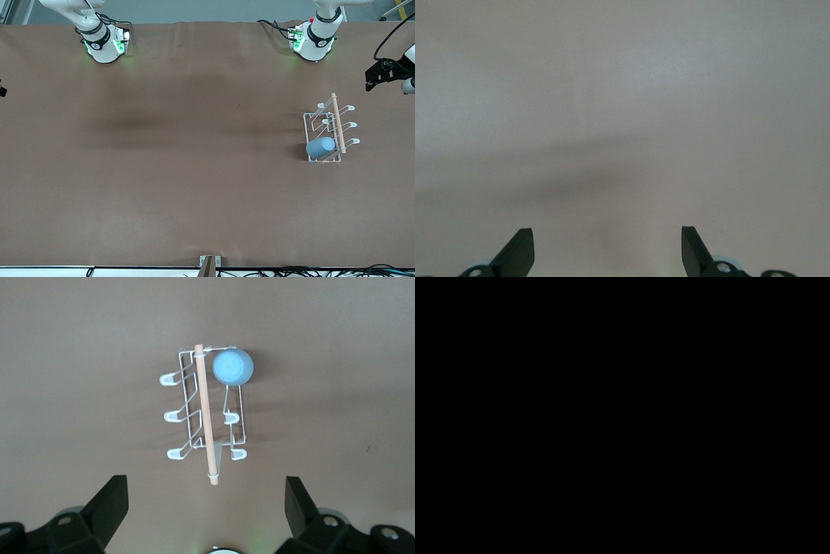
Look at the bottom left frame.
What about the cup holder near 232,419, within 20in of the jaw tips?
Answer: yep
